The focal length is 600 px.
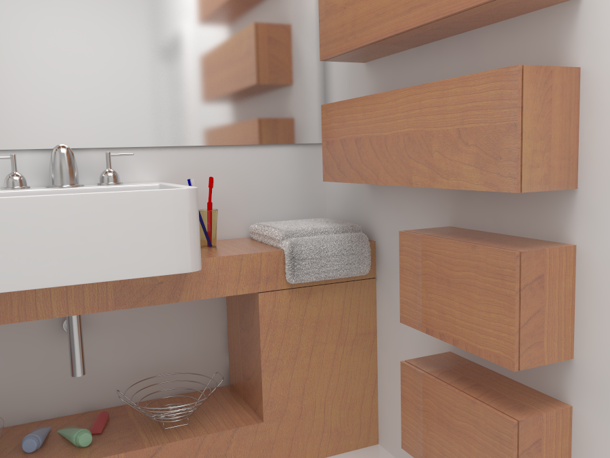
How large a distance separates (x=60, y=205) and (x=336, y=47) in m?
0.91

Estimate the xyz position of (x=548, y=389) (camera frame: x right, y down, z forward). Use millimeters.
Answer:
(547, 362, 1353)

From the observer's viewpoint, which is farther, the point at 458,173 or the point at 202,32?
the point at 202,32

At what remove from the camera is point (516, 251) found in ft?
3.91

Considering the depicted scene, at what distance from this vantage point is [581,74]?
1.21 metres

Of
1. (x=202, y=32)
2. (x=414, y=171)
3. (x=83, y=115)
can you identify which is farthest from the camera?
(x=202, y=32)

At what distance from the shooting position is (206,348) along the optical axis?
7.10ft

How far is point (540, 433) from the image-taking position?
1.26 m

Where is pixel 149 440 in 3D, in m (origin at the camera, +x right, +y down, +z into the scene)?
(-0.46, 0.63, 1.79)

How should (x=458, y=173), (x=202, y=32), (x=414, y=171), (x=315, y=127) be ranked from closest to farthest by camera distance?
(x=458, y=173), (x=414, y=171), (x=202, y=32), (x=315, y=127)

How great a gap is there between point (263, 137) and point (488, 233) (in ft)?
3.22

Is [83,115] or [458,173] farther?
[83,115]

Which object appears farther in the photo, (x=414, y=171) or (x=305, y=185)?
(x=305, y=185)

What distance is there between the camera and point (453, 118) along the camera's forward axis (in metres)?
1.33

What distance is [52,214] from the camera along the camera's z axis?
4.60 feet

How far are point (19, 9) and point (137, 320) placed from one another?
1.05 m

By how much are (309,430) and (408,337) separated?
456mm

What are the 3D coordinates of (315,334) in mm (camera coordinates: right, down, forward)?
(33, 339, 1935)

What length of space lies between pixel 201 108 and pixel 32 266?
88cm

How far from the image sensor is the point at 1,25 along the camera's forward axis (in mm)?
1791

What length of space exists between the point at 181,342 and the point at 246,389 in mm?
291

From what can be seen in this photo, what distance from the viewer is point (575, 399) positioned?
50.5 inches

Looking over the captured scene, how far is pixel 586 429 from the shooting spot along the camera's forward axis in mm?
1263
